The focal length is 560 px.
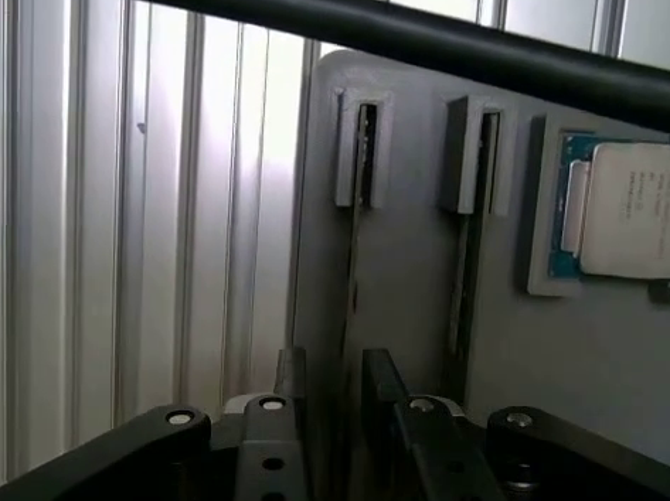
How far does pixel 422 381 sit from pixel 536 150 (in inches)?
3.39

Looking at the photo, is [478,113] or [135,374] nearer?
[478,113]

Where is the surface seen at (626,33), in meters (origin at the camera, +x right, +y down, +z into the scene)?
(0.098, -0.073, 0.192)

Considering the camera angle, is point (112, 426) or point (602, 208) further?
point (112, 426)

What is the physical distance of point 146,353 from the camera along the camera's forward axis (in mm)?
200

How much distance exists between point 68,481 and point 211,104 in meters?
0.14

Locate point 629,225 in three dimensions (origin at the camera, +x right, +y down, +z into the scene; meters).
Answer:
(0.092, -0.008, 0.180)

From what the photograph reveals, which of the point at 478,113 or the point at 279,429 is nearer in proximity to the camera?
the point at 279,429

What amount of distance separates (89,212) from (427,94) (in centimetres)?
12.3

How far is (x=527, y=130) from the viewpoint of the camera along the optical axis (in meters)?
0.18

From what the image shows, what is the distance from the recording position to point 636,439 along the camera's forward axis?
0.676 feet

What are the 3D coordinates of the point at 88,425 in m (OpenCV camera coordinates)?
(-0.092, 0.065, 0.202)

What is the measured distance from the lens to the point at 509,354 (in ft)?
0.65

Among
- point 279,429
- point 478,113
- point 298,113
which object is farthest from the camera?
point 298,113

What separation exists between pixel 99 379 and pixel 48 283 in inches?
1.57

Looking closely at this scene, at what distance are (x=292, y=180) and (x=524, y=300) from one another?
8.9cm

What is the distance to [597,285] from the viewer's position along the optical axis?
19.7cm

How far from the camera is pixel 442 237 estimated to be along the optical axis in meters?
0.19

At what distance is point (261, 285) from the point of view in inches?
7.76

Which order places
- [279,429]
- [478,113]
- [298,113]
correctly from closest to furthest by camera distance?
[279,429]
[478,113]
[298,113]

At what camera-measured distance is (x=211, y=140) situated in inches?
7.47

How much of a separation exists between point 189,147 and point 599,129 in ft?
0.44

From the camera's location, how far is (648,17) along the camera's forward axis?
0.19 metres
